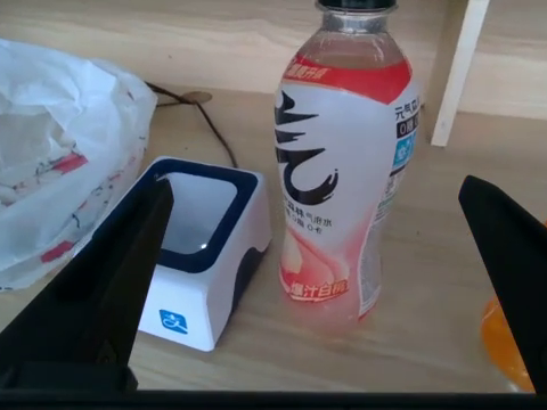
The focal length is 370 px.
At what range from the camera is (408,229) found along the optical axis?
32.4 cm

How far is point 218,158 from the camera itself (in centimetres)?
43.4

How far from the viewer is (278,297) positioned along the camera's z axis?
273 mm

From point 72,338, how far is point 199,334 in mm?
172

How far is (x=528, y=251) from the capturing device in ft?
0.284

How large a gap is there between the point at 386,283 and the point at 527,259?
20.2 cm

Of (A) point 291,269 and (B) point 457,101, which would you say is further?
(B) point 457,101

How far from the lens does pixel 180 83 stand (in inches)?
23.04

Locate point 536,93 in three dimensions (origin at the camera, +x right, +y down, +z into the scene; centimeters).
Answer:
(31.6, -13.4, 43.2)

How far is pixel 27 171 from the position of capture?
420 millimetres

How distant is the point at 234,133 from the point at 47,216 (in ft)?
0.775

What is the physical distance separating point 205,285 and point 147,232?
12.2cm

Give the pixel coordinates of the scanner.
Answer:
(196, 246)

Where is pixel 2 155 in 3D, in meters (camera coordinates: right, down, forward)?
(-0.309, -0.057, 0.442)

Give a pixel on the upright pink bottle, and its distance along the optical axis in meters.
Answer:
[340, 238], 0.185 meters

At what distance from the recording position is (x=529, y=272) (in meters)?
0.086

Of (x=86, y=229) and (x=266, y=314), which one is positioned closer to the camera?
(x=266, y=314)

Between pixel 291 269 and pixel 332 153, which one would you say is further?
pixel 291 269

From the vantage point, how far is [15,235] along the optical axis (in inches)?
11.53
